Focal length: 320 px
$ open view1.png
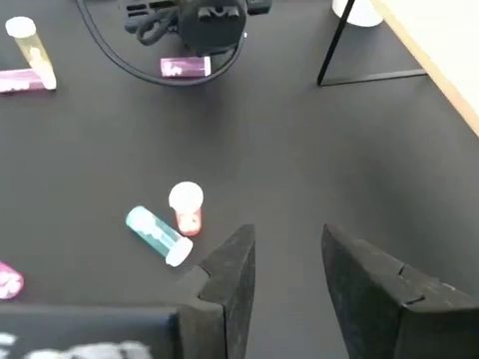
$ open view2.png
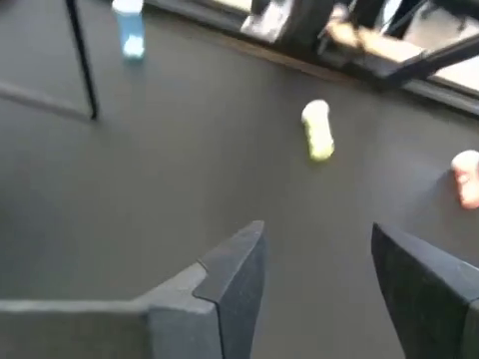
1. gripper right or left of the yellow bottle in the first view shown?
right
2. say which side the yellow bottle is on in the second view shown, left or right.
right
